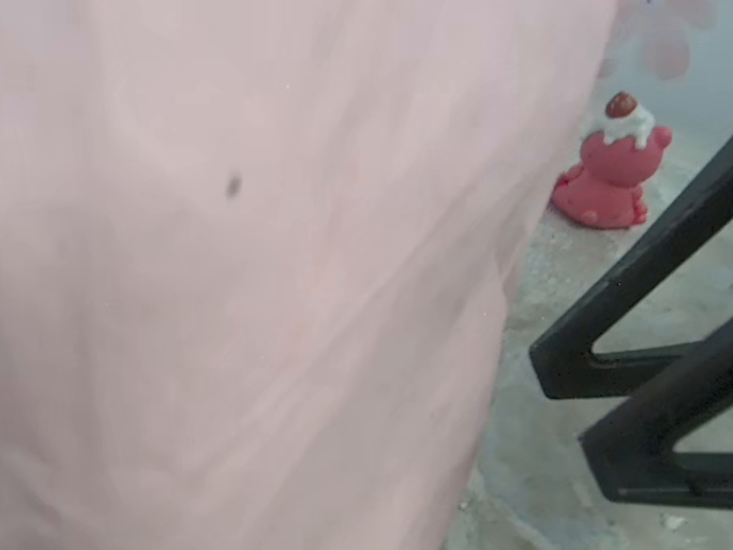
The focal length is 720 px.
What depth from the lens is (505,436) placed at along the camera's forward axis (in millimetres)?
283

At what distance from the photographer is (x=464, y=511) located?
250 millimetres

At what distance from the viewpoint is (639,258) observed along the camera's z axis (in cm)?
20.8

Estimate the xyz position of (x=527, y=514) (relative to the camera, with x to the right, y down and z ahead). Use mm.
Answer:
(50, 75, 258)

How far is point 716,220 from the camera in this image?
20.7cm

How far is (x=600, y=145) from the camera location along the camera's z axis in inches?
16.46

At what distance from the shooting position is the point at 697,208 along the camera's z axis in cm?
20.7

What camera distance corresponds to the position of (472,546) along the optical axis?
9.46 inches

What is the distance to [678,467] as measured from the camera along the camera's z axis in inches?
6.67

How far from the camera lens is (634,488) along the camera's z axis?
17.2 centimetres
